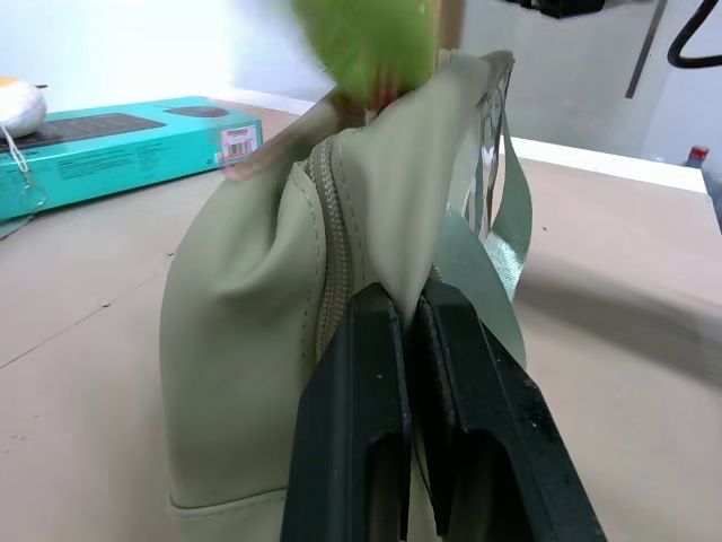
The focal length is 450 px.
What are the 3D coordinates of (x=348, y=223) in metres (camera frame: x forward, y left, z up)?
(0.098, 0.004, 0.011)

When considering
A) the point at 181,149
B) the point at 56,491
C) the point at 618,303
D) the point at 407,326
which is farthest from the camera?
the point at 181,149

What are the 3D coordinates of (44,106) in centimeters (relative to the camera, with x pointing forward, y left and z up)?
(38.5, 28.3, 14.5)

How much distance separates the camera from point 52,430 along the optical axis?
0.20 meters

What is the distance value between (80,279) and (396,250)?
0.30m

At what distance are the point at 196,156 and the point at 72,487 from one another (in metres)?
0.33

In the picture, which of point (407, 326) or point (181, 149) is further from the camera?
point (181, 149)

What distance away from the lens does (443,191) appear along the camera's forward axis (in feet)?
0.32

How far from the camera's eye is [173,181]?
44.2cm

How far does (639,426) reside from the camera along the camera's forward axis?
0.22 meters

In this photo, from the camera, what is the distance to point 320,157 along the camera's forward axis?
0.10 meters

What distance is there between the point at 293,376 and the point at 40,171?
0.35 metres

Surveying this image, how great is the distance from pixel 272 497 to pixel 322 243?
0.06 meters

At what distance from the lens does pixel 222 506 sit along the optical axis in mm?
111

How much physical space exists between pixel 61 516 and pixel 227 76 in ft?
2.53

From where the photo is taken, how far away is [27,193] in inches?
13.40

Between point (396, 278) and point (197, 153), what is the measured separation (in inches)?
16.08

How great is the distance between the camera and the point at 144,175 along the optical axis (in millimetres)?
409

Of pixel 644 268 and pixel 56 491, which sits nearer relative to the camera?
pixel 56 491

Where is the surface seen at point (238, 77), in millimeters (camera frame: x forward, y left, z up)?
(808, 230, 355)

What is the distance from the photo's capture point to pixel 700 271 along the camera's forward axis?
34.8 centimetres

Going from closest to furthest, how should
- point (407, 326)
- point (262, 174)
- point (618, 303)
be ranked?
1. point (407, 326)
2. point (262, 174)
3. point (618, 303)
